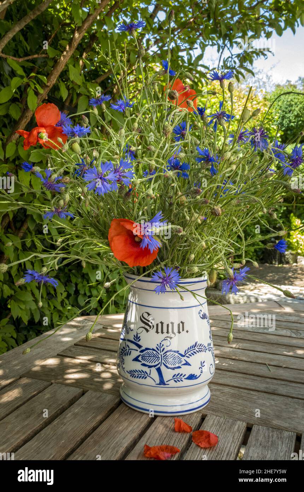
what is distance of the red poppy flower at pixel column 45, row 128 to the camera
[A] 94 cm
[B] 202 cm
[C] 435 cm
A

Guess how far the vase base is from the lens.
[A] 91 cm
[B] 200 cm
A

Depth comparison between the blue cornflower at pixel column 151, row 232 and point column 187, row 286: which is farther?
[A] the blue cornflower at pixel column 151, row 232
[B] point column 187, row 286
B

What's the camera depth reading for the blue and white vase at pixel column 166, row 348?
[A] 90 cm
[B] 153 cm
A

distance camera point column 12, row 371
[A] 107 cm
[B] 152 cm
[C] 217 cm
A

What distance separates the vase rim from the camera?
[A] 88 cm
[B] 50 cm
A

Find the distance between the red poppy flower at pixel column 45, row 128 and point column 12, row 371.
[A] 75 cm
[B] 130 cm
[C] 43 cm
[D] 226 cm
C

